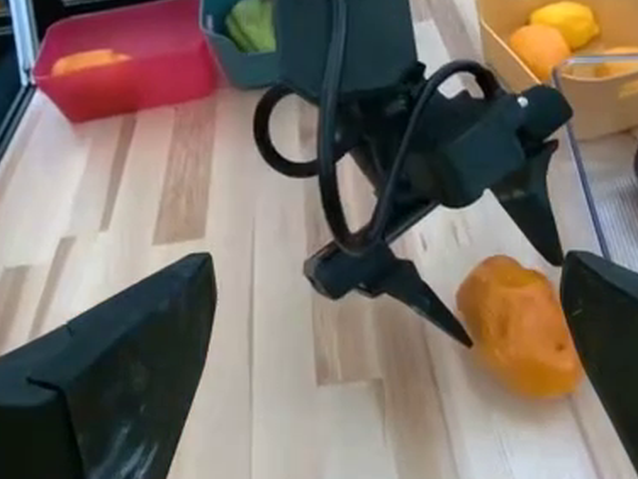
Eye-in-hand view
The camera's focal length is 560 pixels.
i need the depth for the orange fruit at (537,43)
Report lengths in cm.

approx. 52.7 cm

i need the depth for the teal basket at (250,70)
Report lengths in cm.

approx. 59.5 cm

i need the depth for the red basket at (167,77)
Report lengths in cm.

approx. 59.0 cm

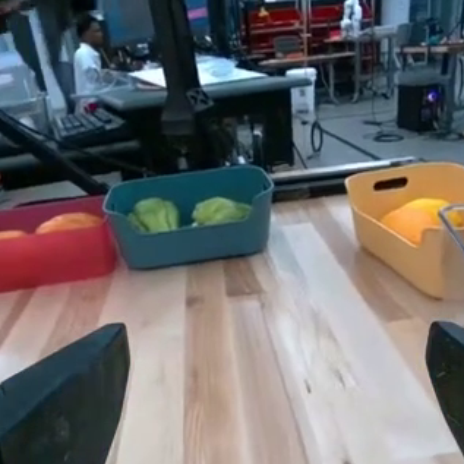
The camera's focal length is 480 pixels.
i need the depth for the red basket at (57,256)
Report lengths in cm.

approx. 55.3 cm

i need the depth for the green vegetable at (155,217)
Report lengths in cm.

approx. 60.0 cm

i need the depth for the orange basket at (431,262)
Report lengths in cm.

approx. 43.3 cm

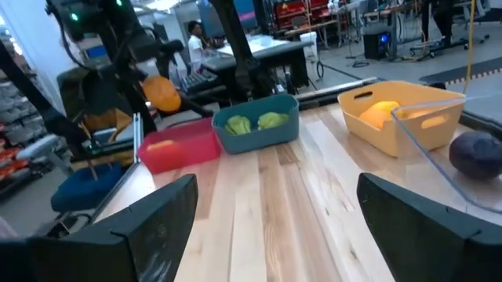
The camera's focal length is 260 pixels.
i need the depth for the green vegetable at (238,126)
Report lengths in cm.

approx. 61.9 cm

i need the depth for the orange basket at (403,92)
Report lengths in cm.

approx. 54.1 cm

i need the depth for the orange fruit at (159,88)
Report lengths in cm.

approx. 56.0 cm

